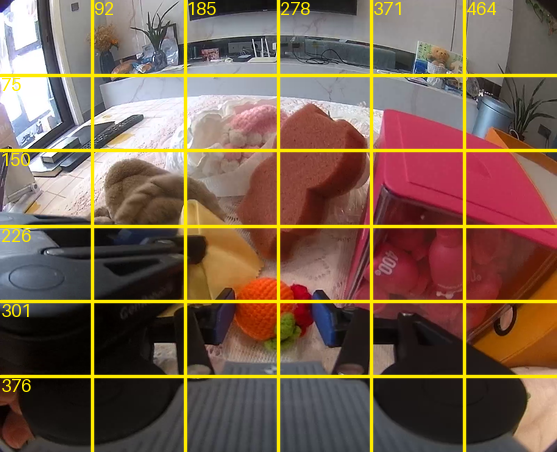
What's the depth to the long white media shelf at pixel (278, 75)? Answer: 59 inches
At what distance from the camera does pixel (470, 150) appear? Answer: 5 inches
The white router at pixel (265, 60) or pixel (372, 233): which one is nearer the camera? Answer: pixel (372, 233)
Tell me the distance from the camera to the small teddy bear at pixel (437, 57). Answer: 47 inches
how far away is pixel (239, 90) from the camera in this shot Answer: 65 inches
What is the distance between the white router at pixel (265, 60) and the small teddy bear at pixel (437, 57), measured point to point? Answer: 48 inches
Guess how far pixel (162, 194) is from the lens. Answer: 8 inches
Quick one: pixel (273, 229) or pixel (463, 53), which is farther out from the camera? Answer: pixel (463, 53)
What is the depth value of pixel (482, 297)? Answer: 5 inches
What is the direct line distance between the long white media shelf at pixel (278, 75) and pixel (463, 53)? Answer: 54 inches
